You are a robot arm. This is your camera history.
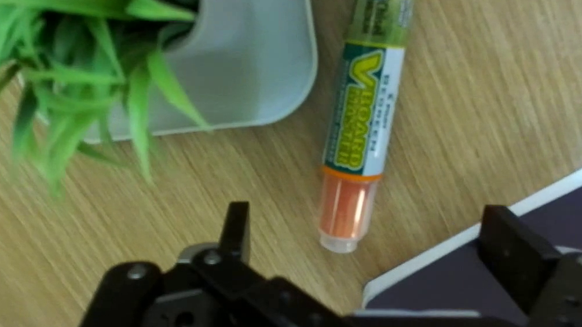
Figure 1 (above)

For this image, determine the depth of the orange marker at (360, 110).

Roughly 133 mm.

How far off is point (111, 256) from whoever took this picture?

Roughly 189 mm.

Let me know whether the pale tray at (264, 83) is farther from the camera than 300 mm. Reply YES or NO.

NO.

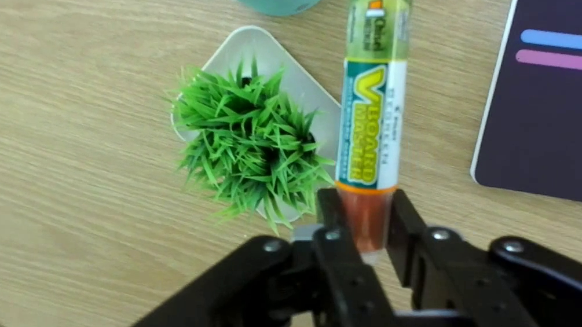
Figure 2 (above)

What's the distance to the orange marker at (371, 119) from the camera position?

Roughly 145 mm.

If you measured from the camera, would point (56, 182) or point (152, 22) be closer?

Point (152, 22).

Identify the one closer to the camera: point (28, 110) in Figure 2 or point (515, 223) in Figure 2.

Point (515, 223) in Figure 2.

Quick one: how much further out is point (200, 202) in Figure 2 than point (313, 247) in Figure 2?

Roughly 254 mm.

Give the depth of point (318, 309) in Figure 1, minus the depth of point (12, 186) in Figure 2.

-329 mm.

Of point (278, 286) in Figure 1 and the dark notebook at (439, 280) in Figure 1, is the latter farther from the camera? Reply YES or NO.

YES.

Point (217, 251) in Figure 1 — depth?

Roughly 118 mm.

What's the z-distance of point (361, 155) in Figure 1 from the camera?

Roughly 137 mm.

